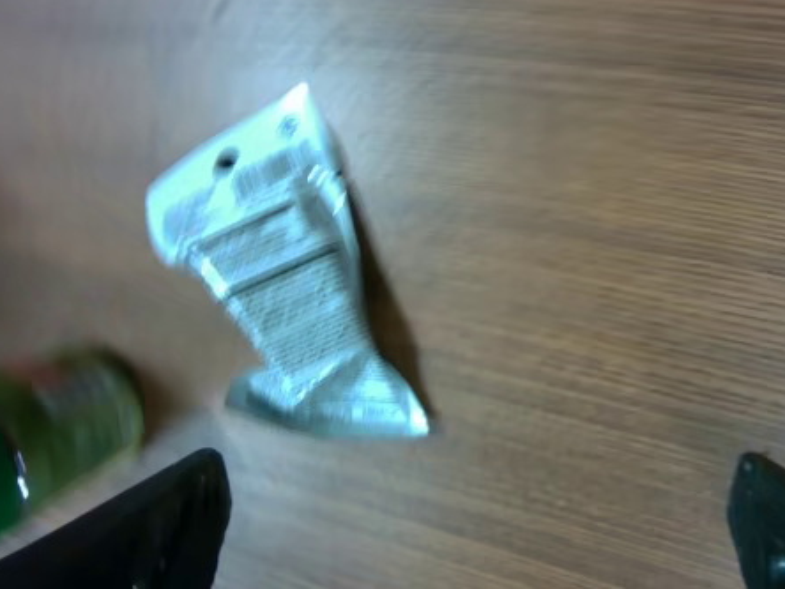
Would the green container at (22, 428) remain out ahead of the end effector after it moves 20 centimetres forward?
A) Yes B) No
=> B) No
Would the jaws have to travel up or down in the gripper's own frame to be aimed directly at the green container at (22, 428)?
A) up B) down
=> B) down
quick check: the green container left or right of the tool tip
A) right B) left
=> B) left
